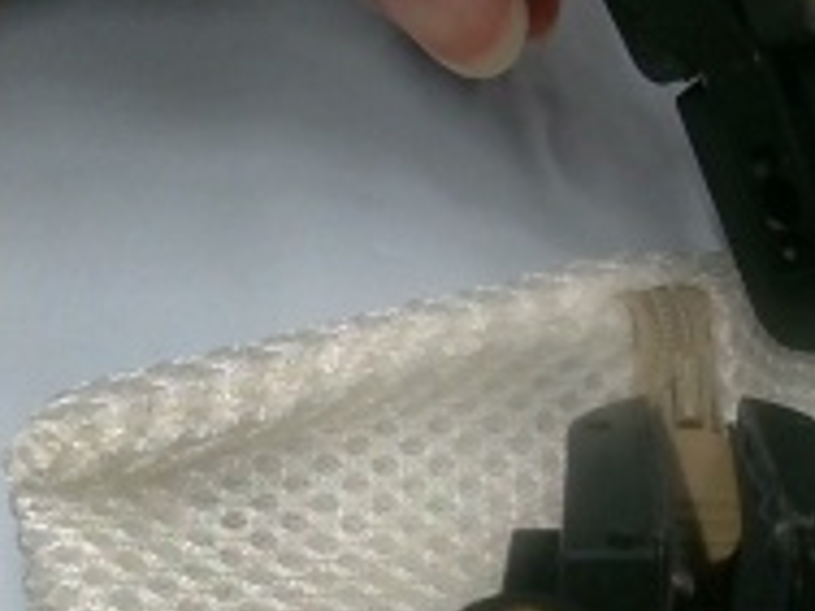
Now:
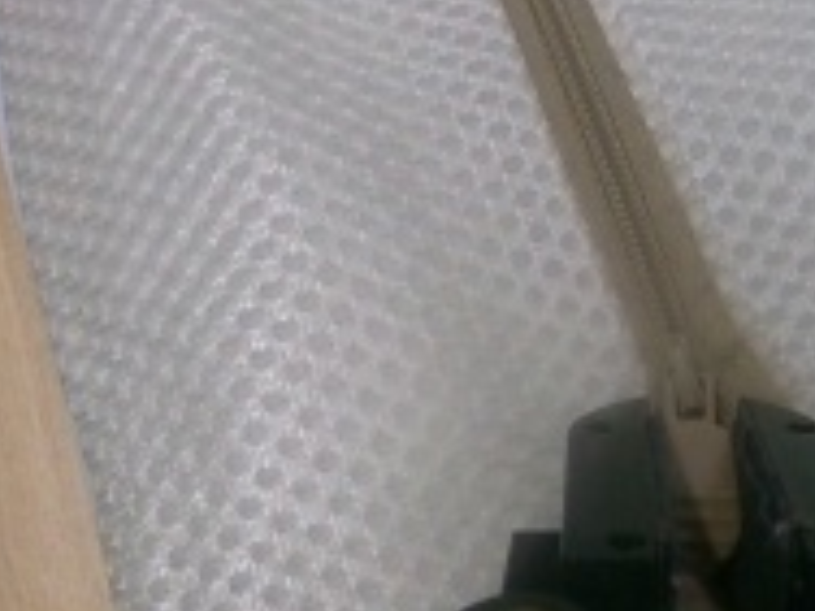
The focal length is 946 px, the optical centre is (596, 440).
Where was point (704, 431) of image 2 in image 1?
moved
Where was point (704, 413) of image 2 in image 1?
moved
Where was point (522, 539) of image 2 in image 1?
on the gripper
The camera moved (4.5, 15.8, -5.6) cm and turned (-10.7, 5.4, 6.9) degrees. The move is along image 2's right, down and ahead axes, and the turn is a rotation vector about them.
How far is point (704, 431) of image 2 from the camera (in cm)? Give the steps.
Match in image 1: it moved, so can't triangulate
Depth by eye ≈ 10.1 cm
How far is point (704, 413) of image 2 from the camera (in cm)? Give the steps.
Match in image 1: it moved, so can't triangulate
Depth by eye ≈ 10.4 cm
